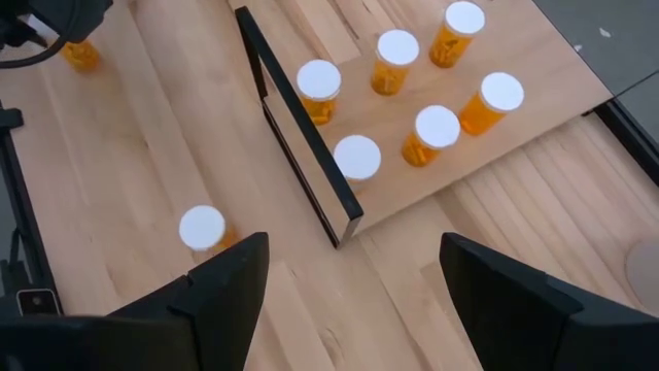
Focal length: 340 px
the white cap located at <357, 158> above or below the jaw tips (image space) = above
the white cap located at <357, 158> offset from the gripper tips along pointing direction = 21.3 centimetres
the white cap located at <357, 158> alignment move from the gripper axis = 1.8 centimetres to the right, then 3.1 centimetres down
